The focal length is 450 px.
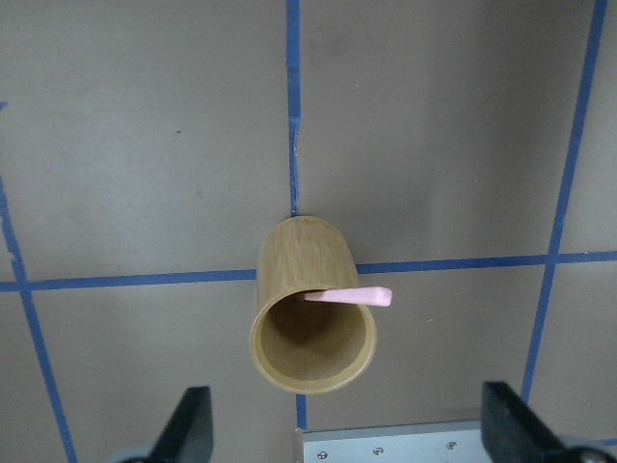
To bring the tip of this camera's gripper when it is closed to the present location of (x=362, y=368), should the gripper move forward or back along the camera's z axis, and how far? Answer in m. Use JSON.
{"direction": "forward", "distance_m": 0.122}

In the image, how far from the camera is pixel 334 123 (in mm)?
361

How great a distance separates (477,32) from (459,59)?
0.023m

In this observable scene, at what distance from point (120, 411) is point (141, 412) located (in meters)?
0.020

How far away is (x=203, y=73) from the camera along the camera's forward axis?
13.45 inches

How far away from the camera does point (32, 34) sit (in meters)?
0.325

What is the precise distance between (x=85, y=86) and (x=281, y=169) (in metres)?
0.162

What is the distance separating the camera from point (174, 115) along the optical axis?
35.1cm

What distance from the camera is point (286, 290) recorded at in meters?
0.263

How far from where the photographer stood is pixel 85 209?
1.229 feet

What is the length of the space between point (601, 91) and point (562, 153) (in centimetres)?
5.7

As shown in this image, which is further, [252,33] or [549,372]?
[549,372]

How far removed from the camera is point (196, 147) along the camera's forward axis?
361mm

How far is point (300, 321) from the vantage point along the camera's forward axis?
0.359 m

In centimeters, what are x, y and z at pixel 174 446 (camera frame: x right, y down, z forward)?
(-3.4, 5.4, 11.0)

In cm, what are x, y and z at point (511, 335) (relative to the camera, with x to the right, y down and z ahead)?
(19.8, 10.7, 44.7)

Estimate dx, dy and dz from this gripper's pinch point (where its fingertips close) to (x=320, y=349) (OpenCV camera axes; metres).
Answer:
(-0.006, 0.028, 0.164)

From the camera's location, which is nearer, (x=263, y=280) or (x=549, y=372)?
(x=263, y=280)

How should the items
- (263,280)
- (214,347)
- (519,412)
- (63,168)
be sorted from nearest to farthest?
(519,412) < (263,280) < (63,168) < (214,347)

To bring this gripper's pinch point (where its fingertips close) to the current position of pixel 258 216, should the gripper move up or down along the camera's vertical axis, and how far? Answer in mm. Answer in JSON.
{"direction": "up", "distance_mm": 71}

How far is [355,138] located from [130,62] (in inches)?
7.18

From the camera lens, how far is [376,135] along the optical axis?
36.7cm

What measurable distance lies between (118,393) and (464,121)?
0.414 metres

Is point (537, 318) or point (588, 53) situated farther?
point (537, 318)

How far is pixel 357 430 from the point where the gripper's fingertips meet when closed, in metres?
0.359

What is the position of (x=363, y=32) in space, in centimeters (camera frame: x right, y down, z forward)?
(3.8, -14.9, 33.8)

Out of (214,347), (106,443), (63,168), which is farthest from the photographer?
(106,443)
